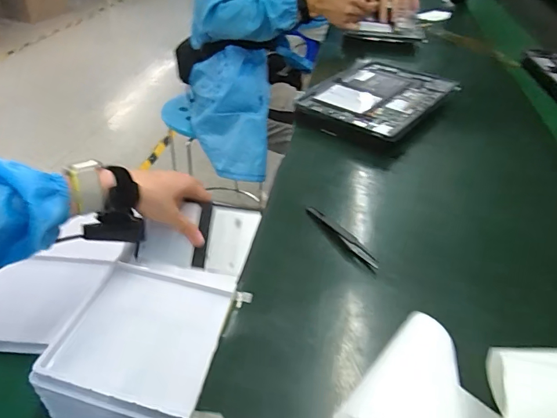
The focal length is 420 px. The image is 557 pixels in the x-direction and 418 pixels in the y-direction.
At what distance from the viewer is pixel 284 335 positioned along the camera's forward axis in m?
0.345

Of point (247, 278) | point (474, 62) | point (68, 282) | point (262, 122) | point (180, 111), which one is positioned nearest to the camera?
point (247, 278)

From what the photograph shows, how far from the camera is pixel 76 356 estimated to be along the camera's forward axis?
1.436 ft

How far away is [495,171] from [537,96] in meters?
0.318

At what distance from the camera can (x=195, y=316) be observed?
49.2 centimetres

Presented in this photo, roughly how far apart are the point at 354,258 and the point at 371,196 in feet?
0.377

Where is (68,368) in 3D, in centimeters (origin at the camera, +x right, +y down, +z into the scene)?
(-21.8, 16.5, 42.4)

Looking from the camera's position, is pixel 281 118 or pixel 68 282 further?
pixel 281 118

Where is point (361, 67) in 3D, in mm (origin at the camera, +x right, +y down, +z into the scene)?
(155, -266, 786)

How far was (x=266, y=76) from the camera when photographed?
1089 mm

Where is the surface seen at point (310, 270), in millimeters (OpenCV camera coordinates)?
(31, 60, 404)

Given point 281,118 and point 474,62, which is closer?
point 474,62

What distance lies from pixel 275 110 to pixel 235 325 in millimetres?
842

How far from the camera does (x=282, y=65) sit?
119.9cm

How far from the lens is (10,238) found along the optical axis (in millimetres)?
399

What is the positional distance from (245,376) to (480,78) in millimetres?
758

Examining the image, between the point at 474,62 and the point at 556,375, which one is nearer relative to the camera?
the point at 556,375

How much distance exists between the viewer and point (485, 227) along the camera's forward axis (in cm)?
46.1

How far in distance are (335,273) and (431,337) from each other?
0.436 feet

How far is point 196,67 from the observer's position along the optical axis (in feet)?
3.584

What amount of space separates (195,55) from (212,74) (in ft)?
0.308

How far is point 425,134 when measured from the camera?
618mm

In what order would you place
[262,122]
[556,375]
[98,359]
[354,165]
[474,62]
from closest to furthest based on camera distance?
1. [556,375]
2. [98,359]
3. [354,165]
4. [474,62]
5. [262,122]
